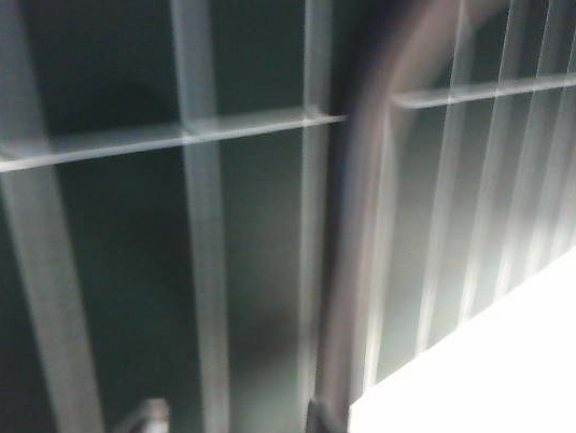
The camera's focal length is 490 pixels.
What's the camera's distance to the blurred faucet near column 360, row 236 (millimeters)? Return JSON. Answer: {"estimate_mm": 201}
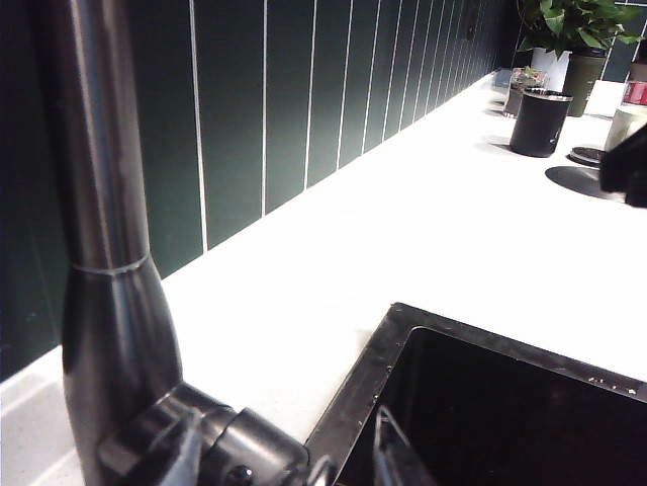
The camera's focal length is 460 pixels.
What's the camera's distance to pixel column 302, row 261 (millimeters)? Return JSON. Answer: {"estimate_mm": 449}
